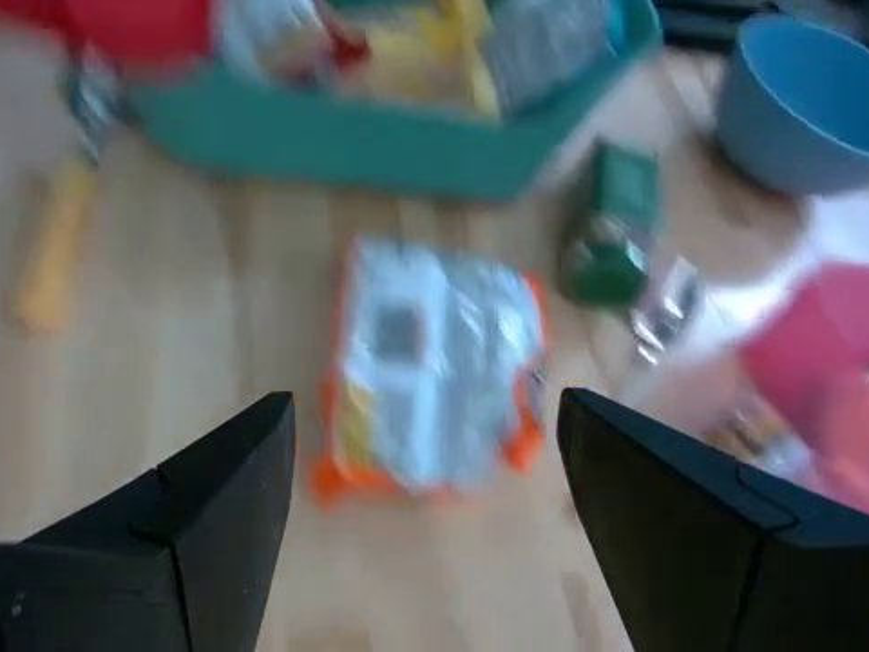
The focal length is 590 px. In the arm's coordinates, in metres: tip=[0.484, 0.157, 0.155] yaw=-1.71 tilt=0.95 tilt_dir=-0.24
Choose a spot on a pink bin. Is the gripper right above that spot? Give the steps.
Pink bin: pixel (868, 317)
Where the gripper would land: (355, 579)
Error right in the image ≈ 0.302 m
Error up in the image ≈ 0.150 m
Image right, in the arm's axes = (cos(yaw), sin(yaw)) = (cos(-1.71), sin(-1.71)) = (-0.139, -0.990)
Image up, in the arm's axes = (-sin(yaw), cos(yaw)) = (0.990, -0.139)
Move = error right × image right + error up × image up = 0.302 × (-0.139, -0.990) + 0.150 × (0.990, -0.139) = (0.107, -0.320) m
Goal = tip + move = (0.484, 0.157) + (0.107, -0.320) = (0.591, -0.163) m
Length of the move = √(0.107² + (-0.320)²) = 0.337 m
Lined up (within 0.02 m)? 0.337 ≥ 0.02, so no
